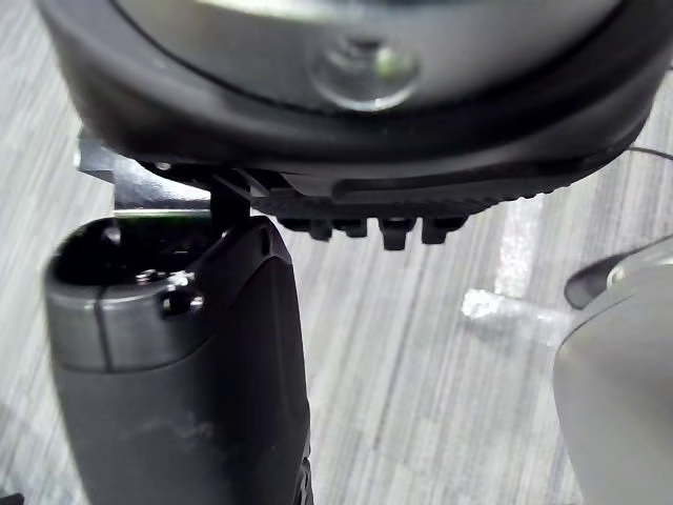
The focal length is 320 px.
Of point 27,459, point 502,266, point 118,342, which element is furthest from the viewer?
point 27,459

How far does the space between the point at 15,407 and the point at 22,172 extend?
2.713 ft

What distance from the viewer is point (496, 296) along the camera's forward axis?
1.839 feet

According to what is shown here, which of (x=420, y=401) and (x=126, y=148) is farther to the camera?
(x=420, y=401)

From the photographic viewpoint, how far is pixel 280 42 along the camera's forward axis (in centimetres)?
4.4

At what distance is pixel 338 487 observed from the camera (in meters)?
0.652

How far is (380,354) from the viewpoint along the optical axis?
0.632 metres

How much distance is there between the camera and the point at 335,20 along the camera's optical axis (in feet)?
0.143

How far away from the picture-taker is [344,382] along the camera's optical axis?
0.658m

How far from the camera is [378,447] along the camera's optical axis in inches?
24.56

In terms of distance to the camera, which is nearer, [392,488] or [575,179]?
[575,179]

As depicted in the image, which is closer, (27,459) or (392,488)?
(392,488)

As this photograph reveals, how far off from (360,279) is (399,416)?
0.273 meters

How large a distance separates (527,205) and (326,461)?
63.8 cm

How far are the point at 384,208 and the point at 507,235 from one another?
22.04 inches

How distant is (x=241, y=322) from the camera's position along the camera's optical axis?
6.3 cm

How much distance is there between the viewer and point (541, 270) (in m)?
0.542

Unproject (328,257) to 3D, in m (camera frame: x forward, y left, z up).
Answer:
(0.687, 0.031, 0.000)

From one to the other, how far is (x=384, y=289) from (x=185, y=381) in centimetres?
59.3

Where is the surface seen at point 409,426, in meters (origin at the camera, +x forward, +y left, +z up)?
(0.603, -0.126, -0.320)

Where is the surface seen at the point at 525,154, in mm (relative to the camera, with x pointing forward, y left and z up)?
(57, -33, 19)

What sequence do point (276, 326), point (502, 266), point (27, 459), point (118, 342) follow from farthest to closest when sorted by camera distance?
point (27, 459), point (502, 266), point (276, 326), point (118, 342)

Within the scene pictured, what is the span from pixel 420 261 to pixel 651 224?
36.4 cm
